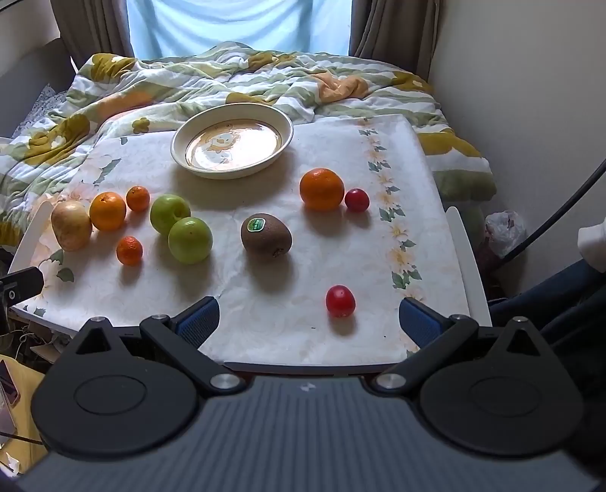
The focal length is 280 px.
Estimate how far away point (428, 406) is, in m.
0.04
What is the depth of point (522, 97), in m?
0.60
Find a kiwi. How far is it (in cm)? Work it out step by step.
Pixel: (264, 234)
Endpoints: (241, 235), (291, 235)
Apparent size = 291 - 241 = 50 px
Physical size ≈ 5.5 cm
Distance from the camera = focal length * physical size / apparent size = 280 * 5.5 / 50 = 30.8 cm
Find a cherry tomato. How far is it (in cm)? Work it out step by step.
Pixel: (339, 298)
Endpoints: (325, 301), (355, 301)
Apparent size = 355 - 325 = 30 px
Physical size ≈ 2.9 cm
Distance from the camera = focal length * physical size / apparent size = 280 * 2.9 / 30 = 27.1 cm
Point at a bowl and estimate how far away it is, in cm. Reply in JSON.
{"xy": [232, 140], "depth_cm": 44.1}
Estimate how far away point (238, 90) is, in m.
0.93
